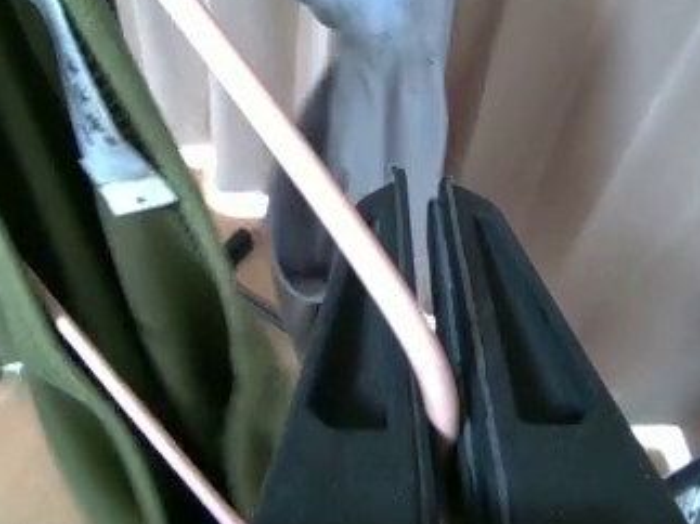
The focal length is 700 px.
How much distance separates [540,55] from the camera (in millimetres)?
764

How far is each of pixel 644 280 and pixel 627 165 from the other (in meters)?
0.223

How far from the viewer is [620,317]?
42.59 inches

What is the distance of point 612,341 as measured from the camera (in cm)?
114.8

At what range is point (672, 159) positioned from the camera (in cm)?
78.6

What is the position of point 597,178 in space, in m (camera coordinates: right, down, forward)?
(0.308, -0.104, 0.873)

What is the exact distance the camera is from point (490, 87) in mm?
840

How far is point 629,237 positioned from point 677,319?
17.6 cm

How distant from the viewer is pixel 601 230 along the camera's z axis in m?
0.944

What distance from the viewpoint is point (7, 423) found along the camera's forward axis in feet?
3.895

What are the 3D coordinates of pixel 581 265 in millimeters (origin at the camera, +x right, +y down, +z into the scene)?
(339, 4, 1029)

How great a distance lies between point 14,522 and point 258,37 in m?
0.819

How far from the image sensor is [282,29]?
0.909 meters

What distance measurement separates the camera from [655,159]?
799mm

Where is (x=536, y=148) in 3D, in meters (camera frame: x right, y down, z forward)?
(0.235, -0.144, 0.884)
